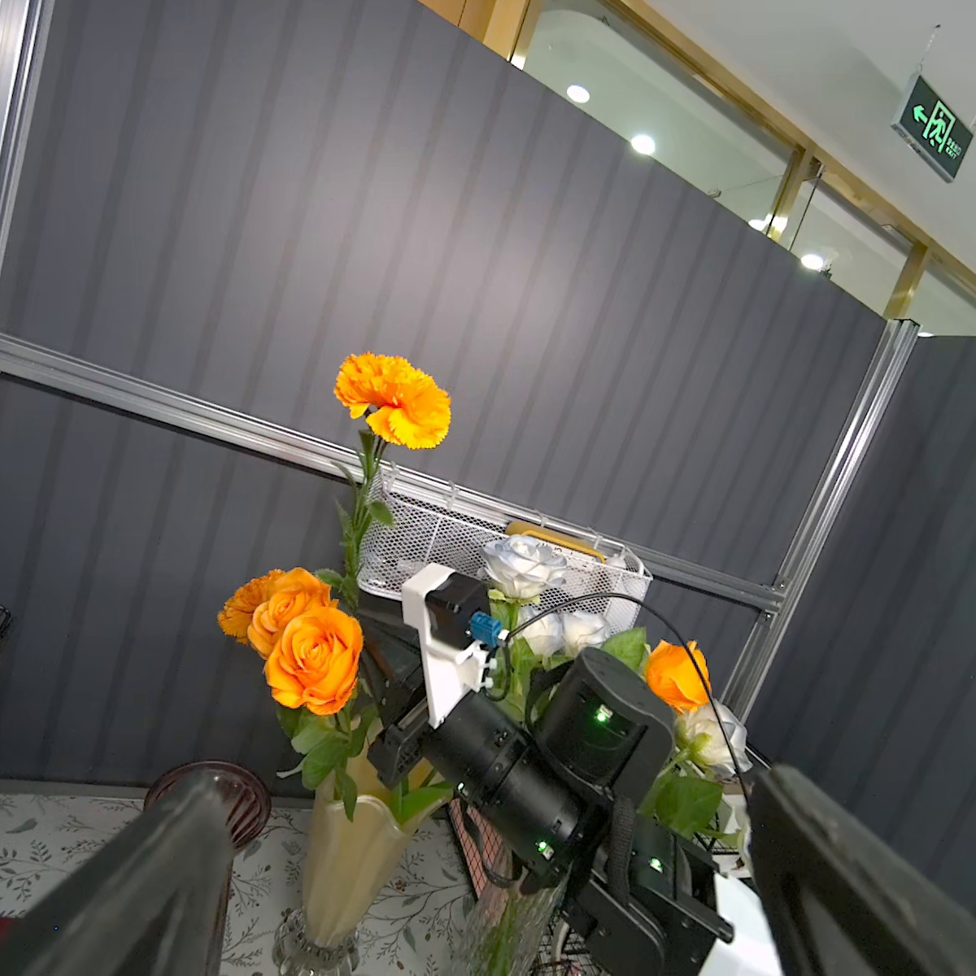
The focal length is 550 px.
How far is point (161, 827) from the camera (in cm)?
8.0
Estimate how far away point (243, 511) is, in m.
0.666
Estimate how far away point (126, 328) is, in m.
0.575
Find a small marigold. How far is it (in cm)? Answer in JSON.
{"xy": [381, 384], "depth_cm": 37.6}
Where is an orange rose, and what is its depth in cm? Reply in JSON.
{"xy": [311, 665], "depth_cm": 37.0}
